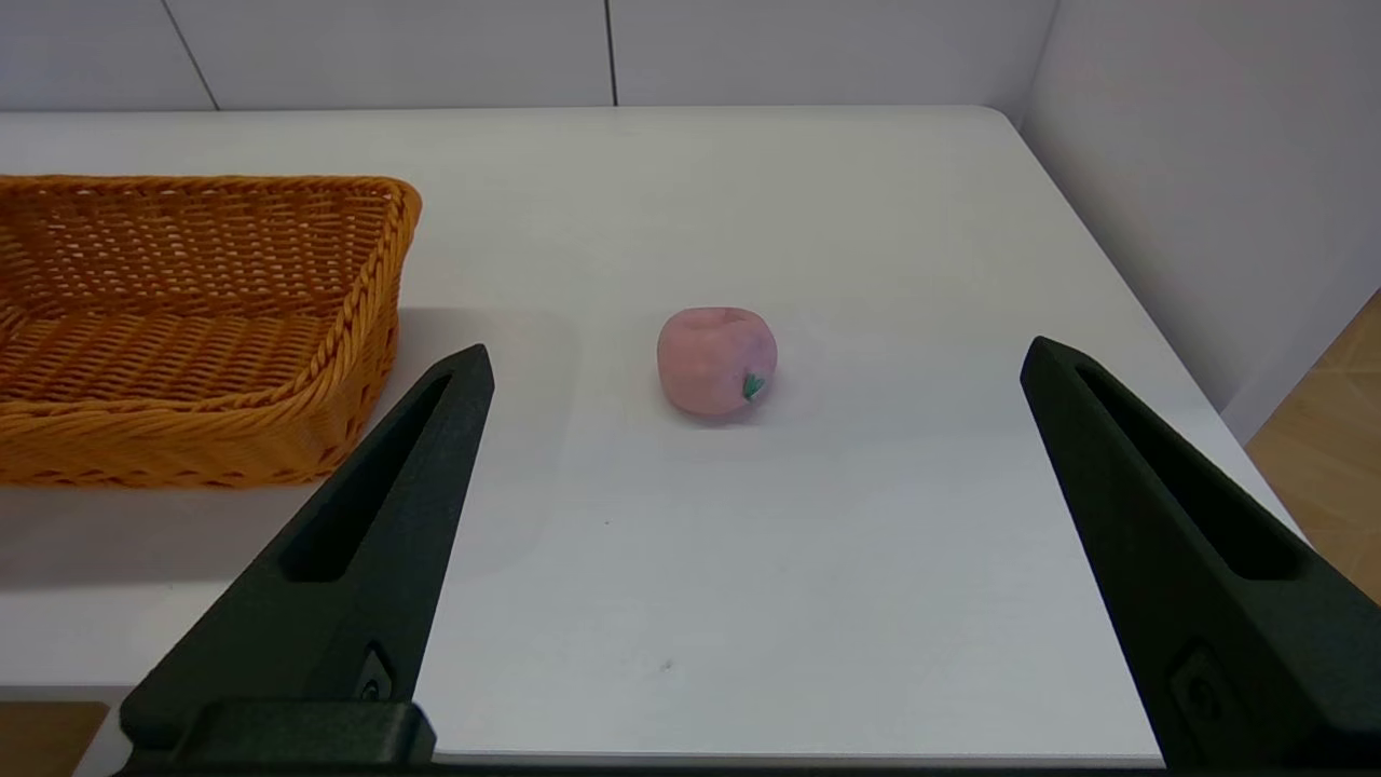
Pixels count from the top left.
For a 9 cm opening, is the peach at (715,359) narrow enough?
yep
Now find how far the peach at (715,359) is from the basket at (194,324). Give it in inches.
14 in
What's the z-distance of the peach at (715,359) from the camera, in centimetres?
36 cm
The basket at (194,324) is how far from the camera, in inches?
18 in
